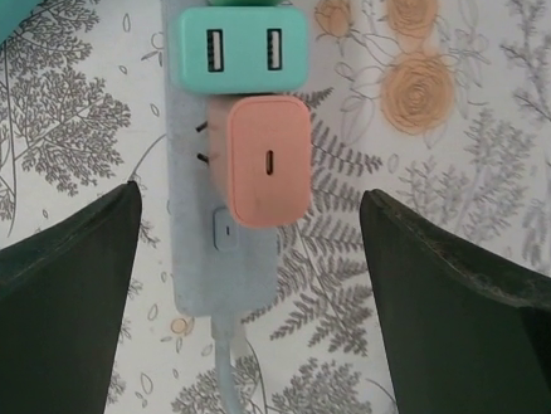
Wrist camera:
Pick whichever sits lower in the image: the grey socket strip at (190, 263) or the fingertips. the grey socket strip at (190, 263)
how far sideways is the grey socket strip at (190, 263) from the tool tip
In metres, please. left 0.024 m
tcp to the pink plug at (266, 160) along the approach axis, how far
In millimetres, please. approximately 13 mm
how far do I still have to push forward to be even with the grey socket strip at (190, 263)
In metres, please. approximately 0.008 m
